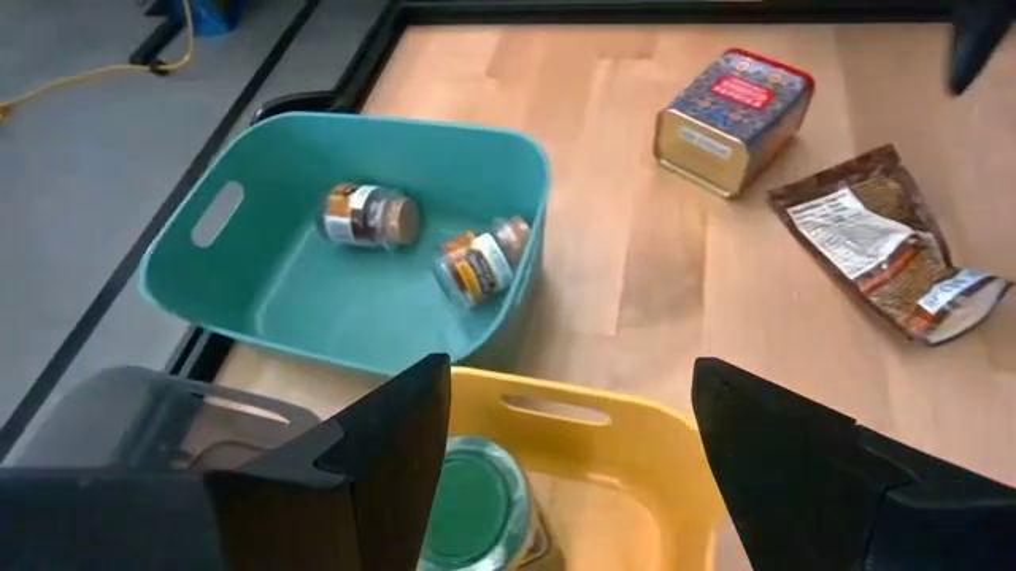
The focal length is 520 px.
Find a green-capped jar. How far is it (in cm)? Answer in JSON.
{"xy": [469, 500], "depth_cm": 16.3}
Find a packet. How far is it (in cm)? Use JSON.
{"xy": [889, 238], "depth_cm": 28.8}
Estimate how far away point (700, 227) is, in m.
0.334
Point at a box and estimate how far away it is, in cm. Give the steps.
Pixel: (734, 118)
Edge pixels: (694, 80), (774, 156)
Size in pixels = √((774 − 694)² + (156 − 80)²) = 110 px
Real size ≈ 7.1 cm
Depth = focal length × real size ÷ size in pixels = 520 × 7.1 ÷ 110 = 33.6 cm
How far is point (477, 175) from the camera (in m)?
0.319
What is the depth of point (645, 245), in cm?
33.4
